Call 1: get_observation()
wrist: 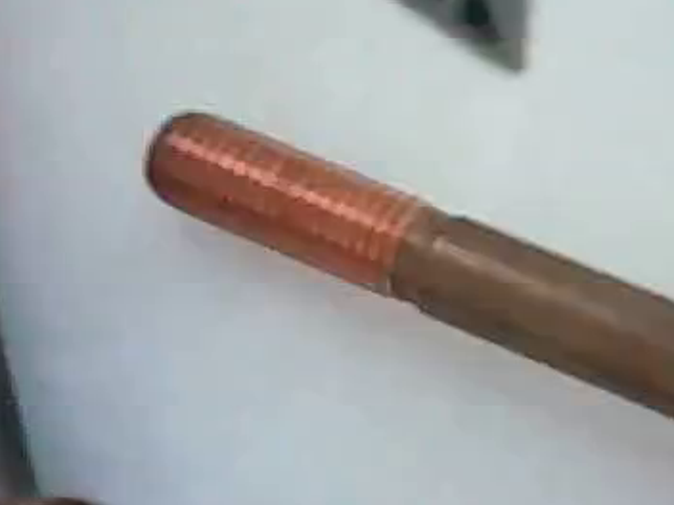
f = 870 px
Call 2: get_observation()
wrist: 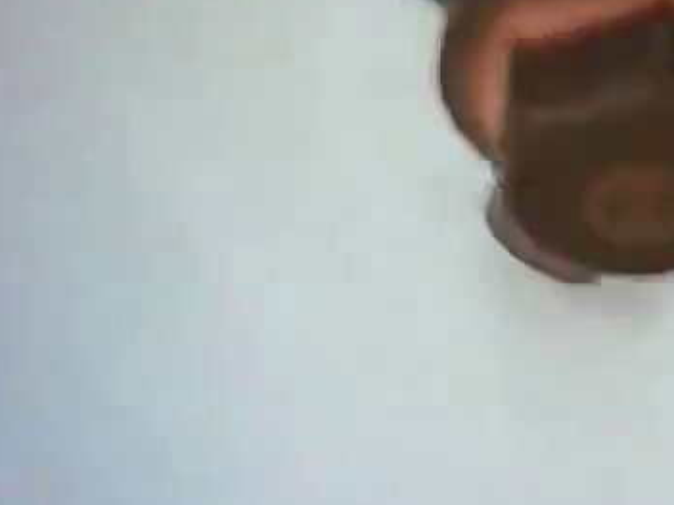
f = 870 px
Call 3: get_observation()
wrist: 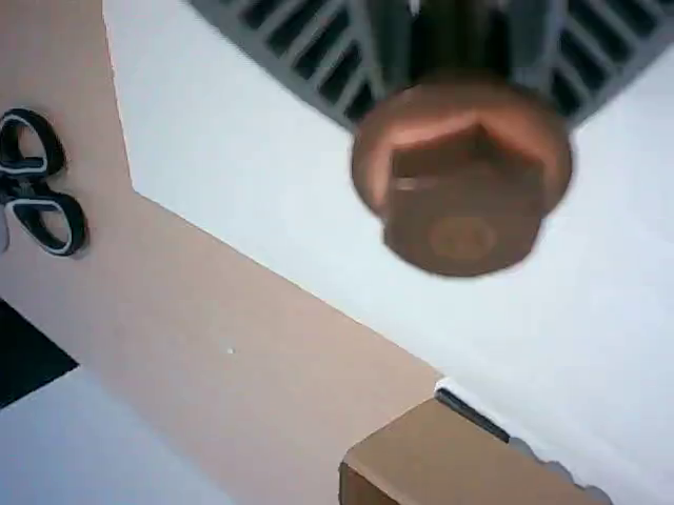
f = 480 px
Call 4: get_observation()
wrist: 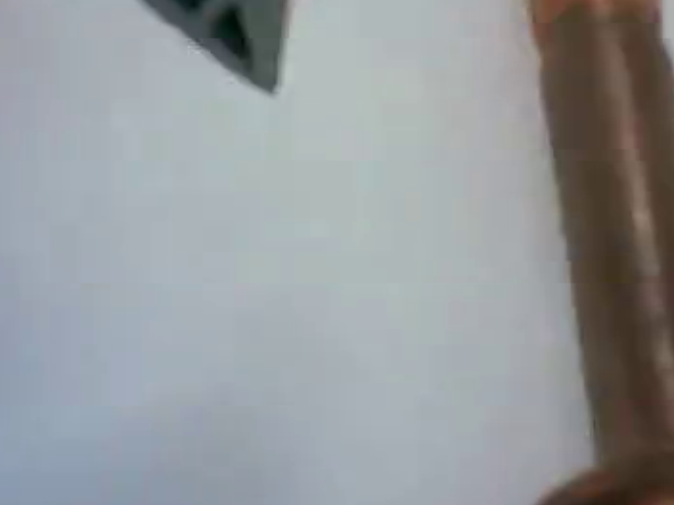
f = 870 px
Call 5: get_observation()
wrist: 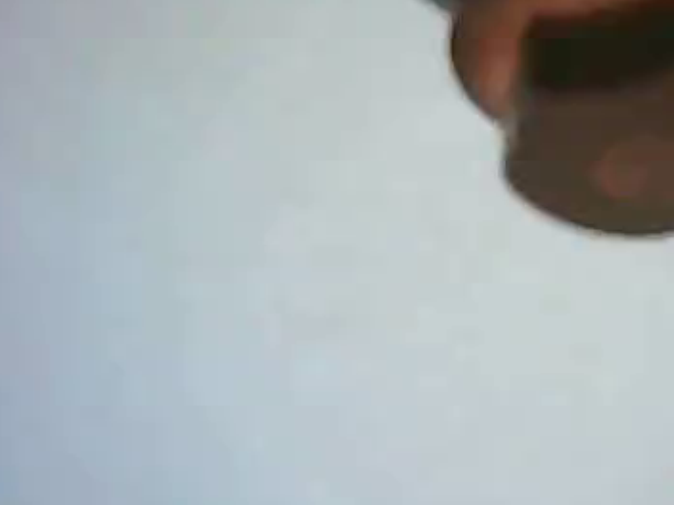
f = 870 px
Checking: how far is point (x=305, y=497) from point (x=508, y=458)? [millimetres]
62
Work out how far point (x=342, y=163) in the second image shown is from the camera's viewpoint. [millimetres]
211
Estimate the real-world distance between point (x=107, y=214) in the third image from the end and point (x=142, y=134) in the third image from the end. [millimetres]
50
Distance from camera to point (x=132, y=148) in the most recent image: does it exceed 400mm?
No
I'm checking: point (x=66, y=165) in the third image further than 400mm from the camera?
No
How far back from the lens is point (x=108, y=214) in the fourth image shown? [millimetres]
160
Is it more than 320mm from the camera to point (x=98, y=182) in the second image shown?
No
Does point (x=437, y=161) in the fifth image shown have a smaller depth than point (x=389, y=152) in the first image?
No
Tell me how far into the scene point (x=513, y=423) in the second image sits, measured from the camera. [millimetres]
236
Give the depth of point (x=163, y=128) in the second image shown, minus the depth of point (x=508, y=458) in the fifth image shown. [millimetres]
-51
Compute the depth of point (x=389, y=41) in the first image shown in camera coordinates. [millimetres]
168
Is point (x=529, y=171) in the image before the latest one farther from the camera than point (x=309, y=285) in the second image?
No
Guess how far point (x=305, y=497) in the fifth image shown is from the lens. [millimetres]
268
